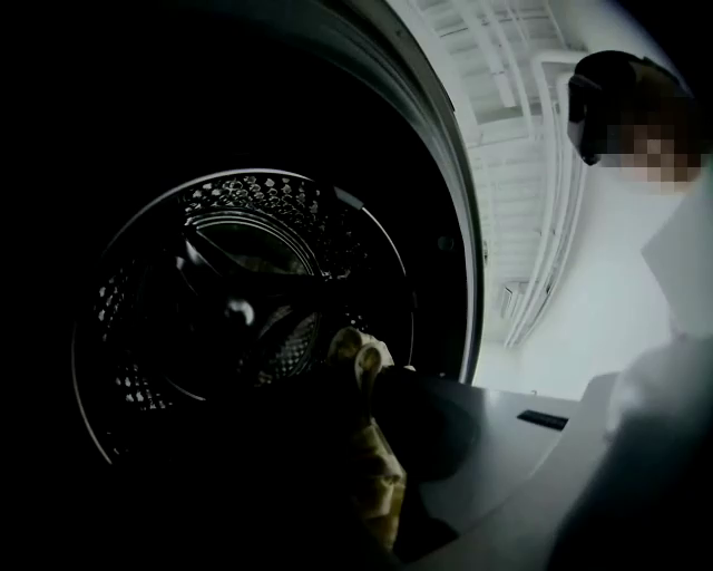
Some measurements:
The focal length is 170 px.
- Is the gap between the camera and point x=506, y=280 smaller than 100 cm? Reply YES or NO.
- NO
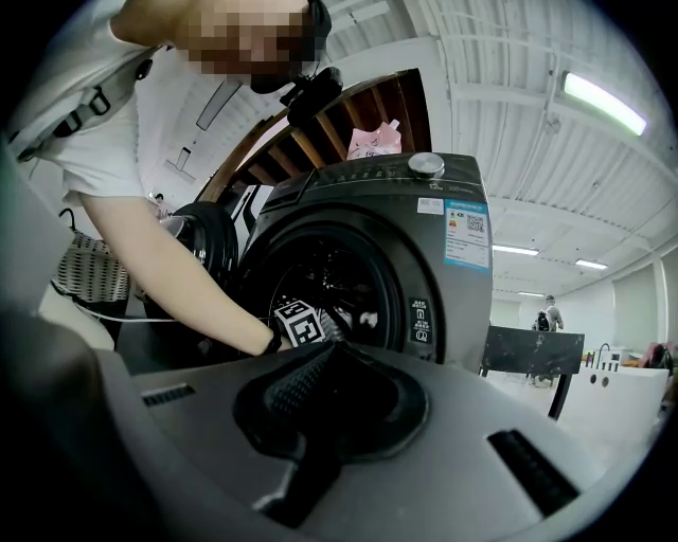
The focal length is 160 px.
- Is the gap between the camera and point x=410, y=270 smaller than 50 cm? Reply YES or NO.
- YES
